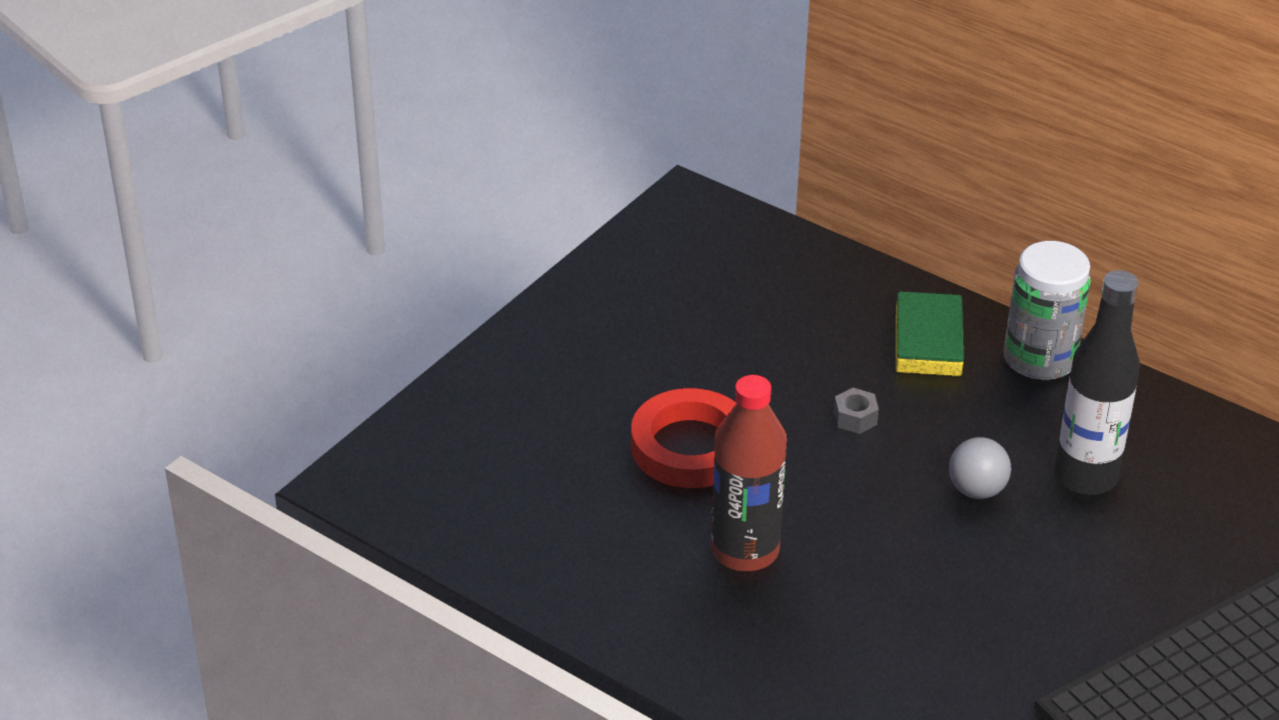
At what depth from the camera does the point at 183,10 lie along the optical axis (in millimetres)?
3083

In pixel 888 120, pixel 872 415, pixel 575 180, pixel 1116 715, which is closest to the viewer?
pixel 1116 715

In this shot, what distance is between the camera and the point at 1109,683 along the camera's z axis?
1.972m

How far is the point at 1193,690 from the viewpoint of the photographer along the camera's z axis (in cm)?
197.1

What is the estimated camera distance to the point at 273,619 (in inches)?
80.96

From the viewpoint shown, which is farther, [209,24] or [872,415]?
[209,24]

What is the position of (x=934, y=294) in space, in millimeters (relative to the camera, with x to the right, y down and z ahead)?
(299, -66, 2356)

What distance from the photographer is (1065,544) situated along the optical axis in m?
2.121

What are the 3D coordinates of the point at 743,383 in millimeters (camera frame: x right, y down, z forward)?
(89, 20, 1994)

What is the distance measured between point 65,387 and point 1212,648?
1.770 metres

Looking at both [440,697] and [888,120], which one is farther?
[888,120]

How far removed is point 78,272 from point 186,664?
806 mm

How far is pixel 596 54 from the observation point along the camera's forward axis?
384.3 cm

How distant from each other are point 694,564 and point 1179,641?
429 millimetres

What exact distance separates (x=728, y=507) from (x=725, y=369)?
0.923ft

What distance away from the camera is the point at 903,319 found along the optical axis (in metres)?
2.325

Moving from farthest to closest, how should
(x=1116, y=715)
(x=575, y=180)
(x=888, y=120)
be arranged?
(x=575, y=180), (x=888, y=120), (x=1116, y=715)

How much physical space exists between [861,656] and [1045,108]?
0.816 metres

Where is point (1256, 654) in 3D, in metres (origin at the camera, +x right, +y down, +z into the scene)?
(0.530, 0.253, 2.002)

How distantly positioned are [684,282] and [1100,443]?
1.614 ft

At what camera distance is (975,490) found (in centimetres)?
213.7

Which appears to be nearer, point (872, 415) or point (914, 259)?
point (872, 415)

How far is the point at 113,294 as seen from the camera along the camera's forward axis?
3359 mm
